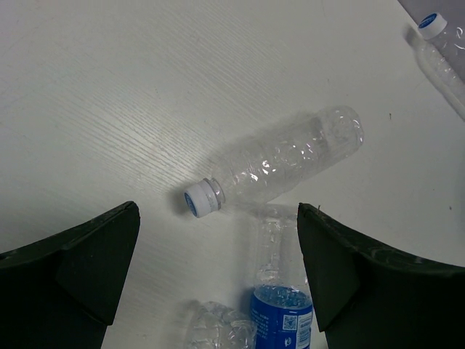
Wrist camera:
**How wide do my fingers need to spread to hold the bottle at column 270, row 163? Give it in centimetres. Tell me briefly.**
In reality, the bottle at column 270, row 163 is 7 cm wide.

